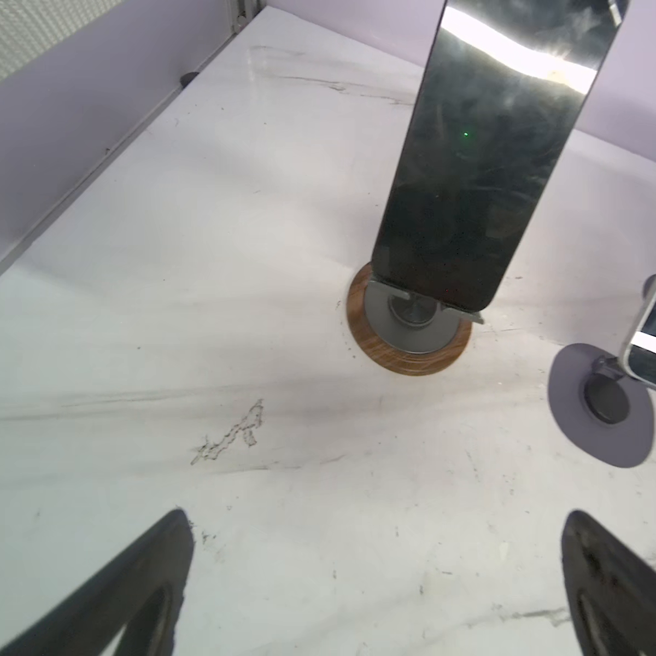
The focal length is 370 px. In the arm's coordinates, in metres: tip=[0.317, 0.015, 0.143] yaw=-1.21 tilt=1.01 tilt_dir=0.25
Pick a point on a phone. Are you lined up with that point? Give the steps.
Phone: at (515, 56)
Going straight down, the gripper lands at: (336, 549)
Offset right in the picture ≈ 0.054 m
Offset up in the picture ≈ 0.167 m
Picture right, in the arm's axes = (cos(yaw), sin(yaw)) = (cos(-1.21), sin(-1.21)) = (0.353, -0.936)
Picture up, in the arm's axes = (-sin(yaw), cos(yaw)) = (0.936, 0.353)
Move = offset right * picture right + offset up * picture up = 0.054 * (0.353, -0.936) + 0.167 * (0.936, 0.353) = (0.175, 0.008) m
Goal = tip + move = (0.317, 0.015) + (0.175, 0.008) = (0.492, 0.023) m
Distance to move = sqrt(0.175^2 + 0.008^2) = 0.175 m
Lined up (within 0.02 m)? 0.175 >= 0.02, so no
